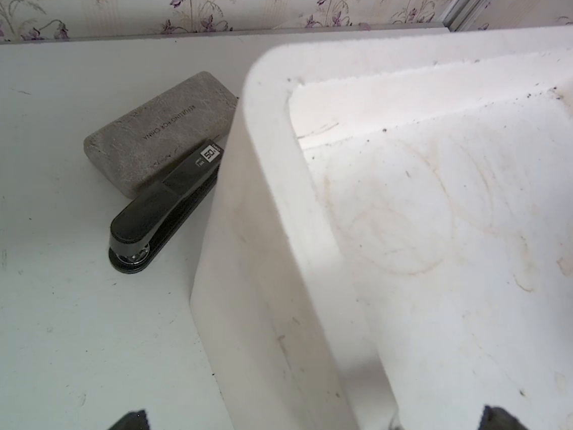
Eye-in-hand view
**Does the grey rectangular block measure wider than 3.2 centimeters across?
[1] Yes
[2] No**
1

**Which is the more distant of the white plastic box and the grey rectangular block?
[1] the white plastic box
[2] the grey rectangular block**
2

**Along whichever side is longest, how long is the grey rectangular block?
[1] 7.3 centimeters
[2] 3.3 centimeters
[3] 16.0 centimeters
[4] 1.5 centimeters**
3

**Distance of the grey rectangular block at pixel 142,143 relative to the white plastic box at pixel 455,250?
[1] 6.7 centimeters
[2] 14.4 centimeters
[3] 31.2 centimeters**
3

